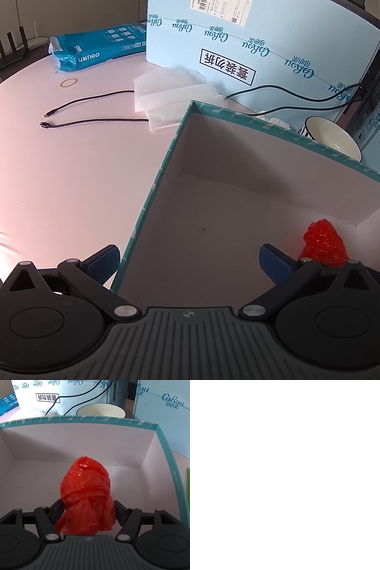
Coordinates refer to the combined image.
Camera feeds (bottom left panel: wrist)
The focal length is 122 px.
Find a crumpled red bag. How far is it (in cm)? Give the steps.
Position in the image: (87, 489)
Edges: (60, 493), (113, 501)
Apparent span = √((113 - 60)² + (501 - 493)²) = 54 px
Actual span ≈ 5.1 cm
Depth = focal length · actual span / apparent span = 122 · 5.1 / 54 = 11.5 cm
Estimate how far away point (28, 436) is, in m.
0.205
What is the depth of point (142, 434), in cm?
17.3
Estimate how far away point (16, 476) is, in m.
0.244
